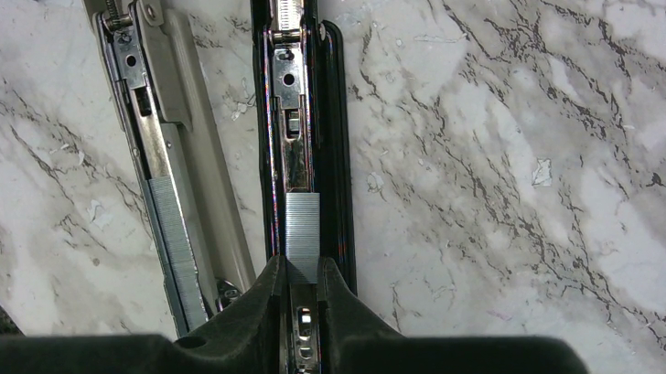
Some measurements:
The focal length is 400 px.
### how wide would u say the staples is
12 mm.

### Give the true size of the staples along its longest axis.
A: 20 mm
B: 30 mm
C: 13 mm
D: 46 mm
B

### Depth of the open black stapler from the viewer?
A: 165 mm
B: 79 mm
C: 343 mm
A

